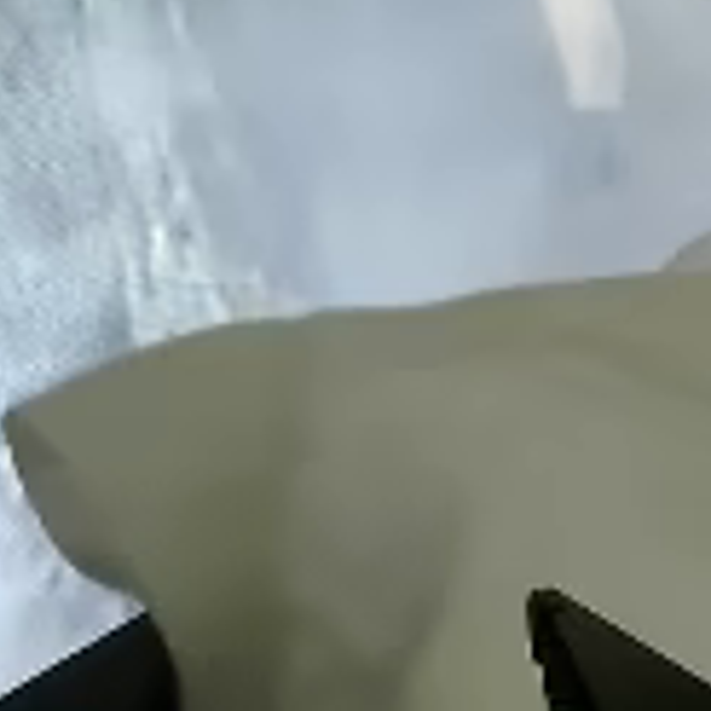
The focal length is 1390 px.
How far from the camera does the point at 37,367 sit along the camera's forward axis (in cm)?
15.5

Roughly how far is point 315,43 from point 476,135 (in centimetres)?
2.7

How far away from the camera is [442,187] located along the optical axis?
7.19 inches

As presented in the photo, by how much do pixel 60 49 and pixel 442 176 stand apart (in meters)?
0.053

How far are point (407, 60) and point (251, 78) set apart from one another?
0.023 meters

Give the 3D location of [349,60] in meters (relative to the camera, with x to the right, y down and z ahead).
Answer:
(-0.001, -0.037, 0.175)

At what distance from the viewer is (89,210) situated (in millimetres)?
157

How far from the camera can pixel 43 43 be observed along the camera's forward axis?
0.154m

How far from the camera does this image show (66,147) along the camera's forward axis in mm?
156

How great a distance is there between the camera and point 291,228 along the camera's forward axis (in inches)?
6.73

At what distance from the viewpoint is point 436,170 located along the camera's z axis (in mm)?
182

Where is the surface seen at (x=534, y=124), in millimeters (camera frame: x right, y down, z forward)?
(24, -31, 190)

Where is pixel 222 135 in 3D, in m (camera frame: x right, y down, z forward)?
(-0.016, -0.026, 0.166)

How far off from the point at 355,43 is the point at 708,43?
60 mm

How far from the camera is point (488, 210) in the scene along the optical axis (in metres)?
0.186

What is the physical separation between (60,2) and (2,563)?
63 millimetres

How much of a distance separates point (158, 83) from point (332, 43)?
24 mm

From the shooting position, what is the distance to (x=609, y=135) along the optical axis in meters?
0.197
